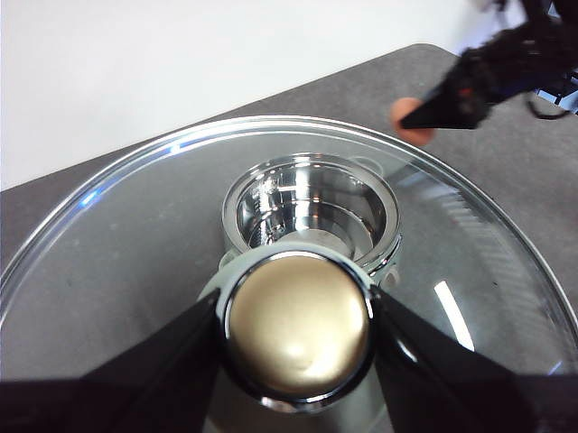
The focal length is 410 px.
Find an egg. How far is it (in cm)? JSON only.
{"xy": [404, 109], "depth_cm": 47.0}
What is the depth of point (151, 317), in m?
0.583
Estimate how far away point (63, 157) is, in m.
0.786
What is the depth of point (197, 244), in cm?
67.2
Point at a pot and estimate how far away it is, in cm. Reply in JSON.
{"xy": [312, 212], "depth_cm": 60.6}
